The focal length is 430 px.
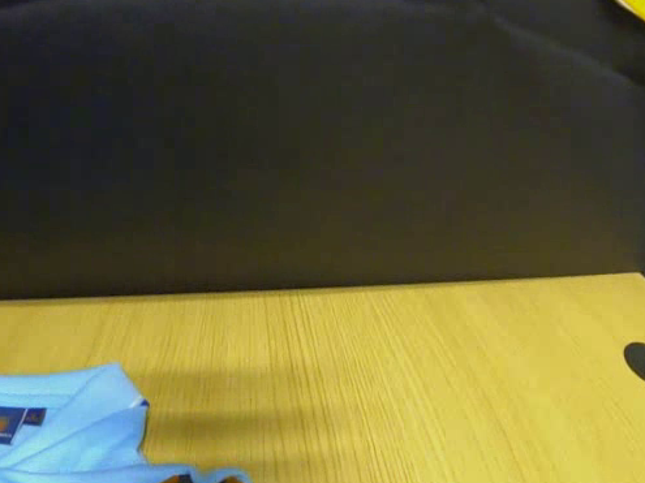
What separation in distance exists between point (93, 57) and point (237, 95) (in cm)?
7.7

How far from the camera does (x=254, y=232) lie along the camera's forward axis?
264 millimetres

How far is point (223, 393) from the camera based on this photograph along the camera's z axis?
0.212 m

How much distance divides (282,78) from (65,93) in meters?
0.112

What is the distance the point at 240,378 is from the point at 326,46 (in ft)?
0.694

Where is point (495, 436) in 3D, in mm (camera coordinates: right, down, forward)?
(103, 111, 192)

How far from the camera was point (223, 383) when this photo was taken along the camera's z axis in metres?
0.219

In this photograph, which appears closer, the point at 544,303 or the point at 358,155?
the point at 358,155

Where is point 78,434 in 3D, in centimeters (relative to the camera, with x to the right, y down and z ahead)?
(-11.9, 11.2, 16.4)

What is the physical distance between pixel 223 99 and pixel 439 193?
0.150 metres

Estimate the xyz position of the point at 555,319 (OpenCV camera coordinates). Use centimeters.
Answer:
(19.3, 6.0, 29.4)

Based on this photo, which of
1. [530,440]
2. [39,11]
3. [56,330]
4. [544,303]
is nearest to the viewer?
[39,11]

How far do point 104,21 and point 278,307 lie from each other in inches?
9.13

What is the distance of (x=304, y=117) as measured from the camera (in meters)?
0.219

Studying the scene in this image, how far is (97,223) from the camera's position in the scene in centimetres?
23.3

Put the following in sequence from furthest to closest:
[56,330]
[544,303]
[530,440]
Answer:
1. [544,303]
2. [56,330]
3. [530,440]

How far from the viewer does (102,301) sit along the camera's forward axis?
28.1cm

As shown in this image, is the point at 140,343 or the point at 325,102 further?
the point at 140,343

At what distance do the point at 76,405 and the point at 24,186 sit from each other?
15.3cm

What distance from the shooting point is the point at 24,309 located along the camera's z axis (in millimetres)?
260

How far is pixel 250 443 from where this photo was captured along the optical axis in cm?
18.2

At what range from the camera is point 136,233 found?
0.245 m

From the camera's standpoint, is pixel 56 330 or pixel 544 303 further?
pixel 544 303
